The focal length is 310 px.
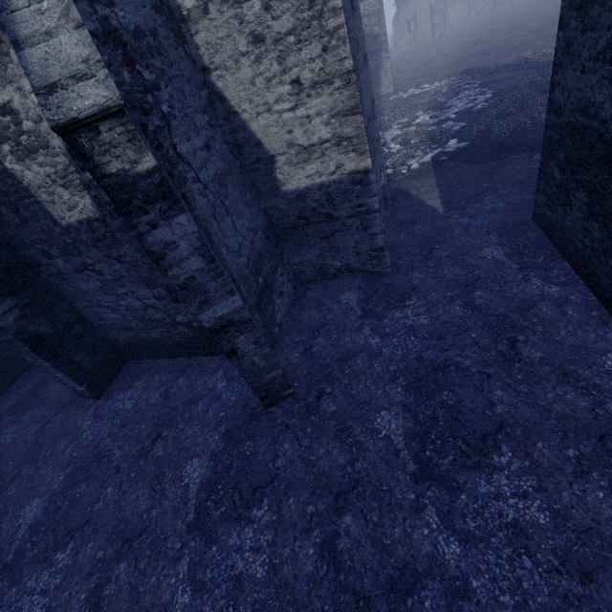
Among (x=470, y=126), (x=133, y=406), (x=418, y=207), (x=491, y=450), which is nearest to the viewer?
(x=491, y=450)

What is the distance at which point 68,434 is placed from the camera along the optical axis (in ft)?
22.4

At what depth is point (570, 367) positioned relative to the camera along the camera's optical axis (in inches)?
175

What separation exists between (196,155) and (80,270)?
3.46 m

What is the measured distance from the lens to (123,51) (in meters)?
3.89

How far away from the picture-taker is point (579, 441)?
148 inches

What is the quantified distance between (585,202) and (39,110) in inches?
327

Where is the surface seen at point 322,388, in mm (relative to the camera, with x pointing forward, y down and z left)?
(5570, 1506, -305)

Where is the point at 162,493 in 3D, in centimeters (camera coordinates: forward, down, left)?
(502, 308, 236)

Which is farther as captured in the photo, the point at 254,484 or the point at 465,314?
the point at 465,314

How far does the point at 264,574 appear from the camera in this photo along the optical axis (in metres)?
3.77

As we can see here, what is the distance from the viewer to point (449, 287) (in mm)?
6484

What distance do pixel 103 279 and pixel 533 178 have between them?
11.3m

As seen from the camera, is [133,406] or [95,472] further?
[133,406]

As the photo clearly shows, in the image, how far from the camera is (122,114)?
2.97 metres

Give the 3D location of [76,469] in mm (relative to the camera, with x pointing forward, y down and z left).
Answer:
(5984, 3207, 4479)

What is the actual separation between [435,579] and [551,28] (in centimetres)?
3948

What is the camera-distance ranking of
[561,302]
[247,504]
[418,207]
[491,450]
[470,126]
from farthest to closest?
[470,126], [418,207], [561,302], [247,504], [491,450]

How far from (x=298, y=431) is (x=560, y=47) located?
25.8 ft

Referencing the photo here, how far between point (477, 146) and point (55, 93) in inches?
520

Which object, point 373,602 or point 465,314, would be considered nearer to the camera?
point 373,602

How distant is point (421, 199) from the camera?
9.92m

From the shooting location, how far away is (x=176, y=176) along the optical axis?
452cm
